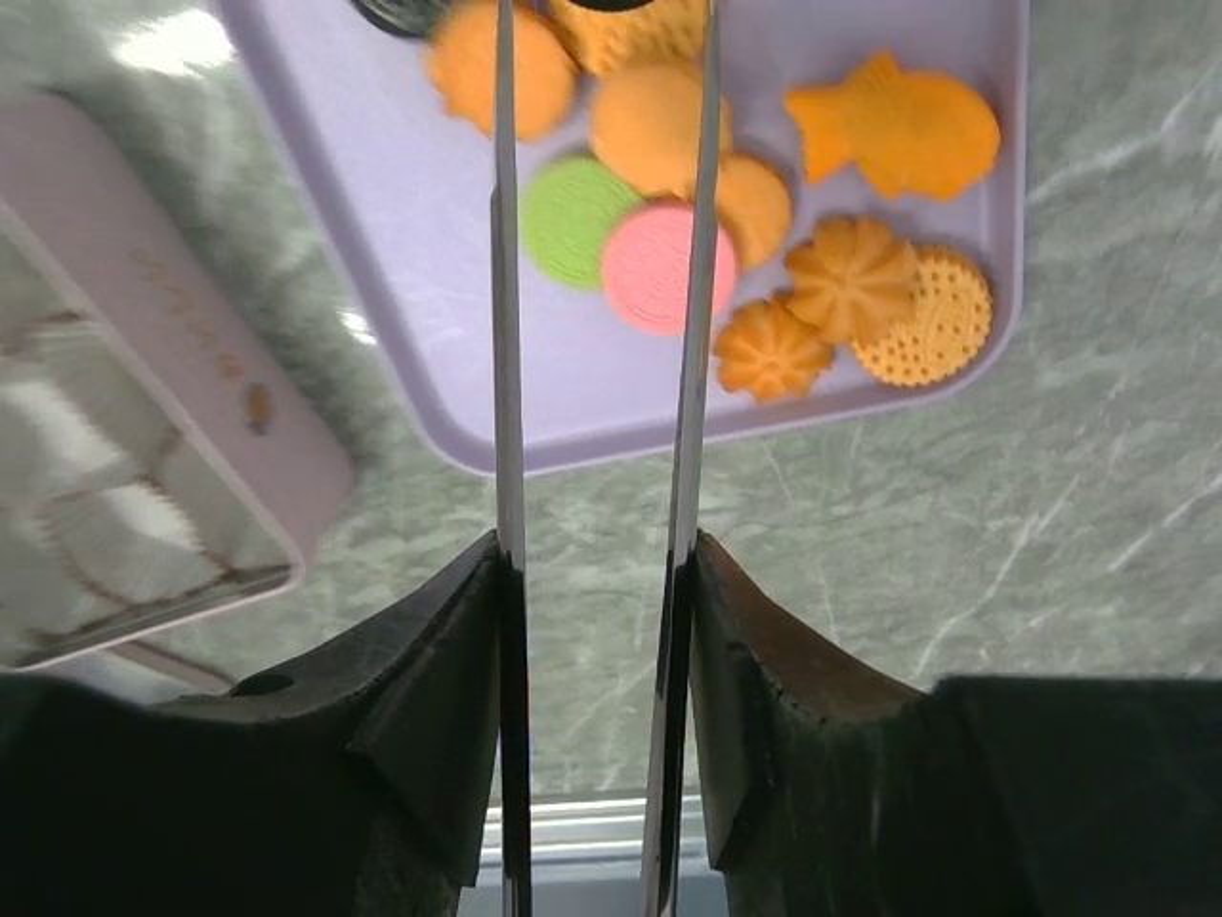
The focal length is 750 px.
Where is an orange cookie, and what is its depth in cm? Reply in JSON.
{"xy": [927, 348], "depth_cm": 25.7}
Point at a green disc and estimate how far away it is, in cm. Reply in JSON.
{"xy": [575, 201], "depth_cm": 24.0}
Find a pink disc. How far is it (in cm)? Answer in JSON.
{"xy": [646, 253], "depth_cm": 24.0}
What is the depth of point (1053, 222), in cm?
24.5
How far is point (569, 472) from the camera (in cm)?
31.6
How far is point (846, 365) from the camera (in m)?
0.275
